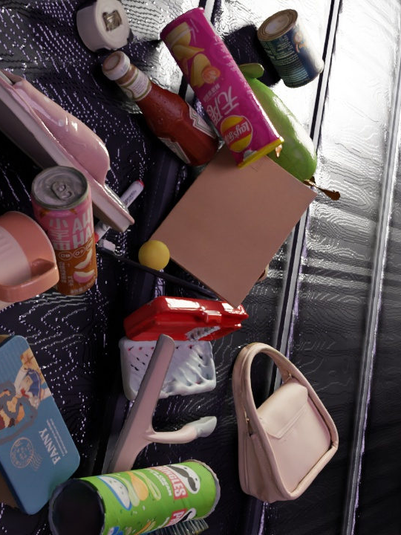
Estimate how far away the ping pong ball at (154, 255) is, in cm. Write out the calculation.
Edges: (138, 256), (170, 256)
True size across the line of sight ≈ 4.2 cm
Apparent size = 170 - 138 = 32 px
Focal length ≈ 680 px
Depth = focal length · true size / apparent size = 680 · 4.2 / 32 = 89.2 cm
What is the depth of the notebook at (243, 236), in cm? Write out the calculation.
Edges: (275, 163), (191, 275)
True size across the line of sight ≈ 19.1 cm
Apparent size = √((275 - 191)² + (275 - 163)²) = 140 px
Depth = focal length · true size / apparent size = 680 · 19.1 / 140 = 92.8 cm
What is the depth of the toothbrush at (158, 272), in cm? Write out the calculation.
Edges: (97, 248), (218, 298)
True size across the line of sight ≈ 16.5 cm
Apparent size = √((218 - 97)² + (298 - 248)²) = 131 px
Depth = focal length · true size / apparent size = 680 · 16.5 / 131 = 85.6 cm
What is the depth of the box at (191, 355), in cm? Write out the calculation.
Edges: (125, 318), (246, 318)
True size across the line of sight ≈ 15.8 cm
Apparent size = 246 - 125 = 121 px
Depth = focal length · true size / apparent size = 680 · 15.8 / 121 = 88.8 cm
